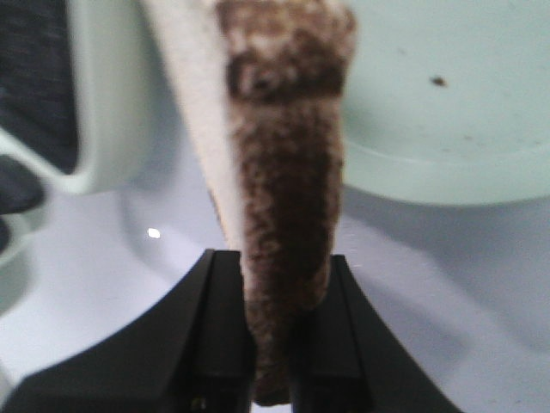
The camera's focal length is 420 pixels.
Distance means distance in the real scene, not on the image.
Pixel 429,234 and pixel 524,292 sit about 3 cm from each other.
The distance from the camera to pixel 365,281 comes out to 18 cm.
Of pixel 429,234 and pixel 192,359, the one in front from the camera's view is pixel 192,359.
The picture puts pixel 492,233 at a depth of 14 cm.
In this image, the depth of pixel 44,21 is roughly 20 cm.
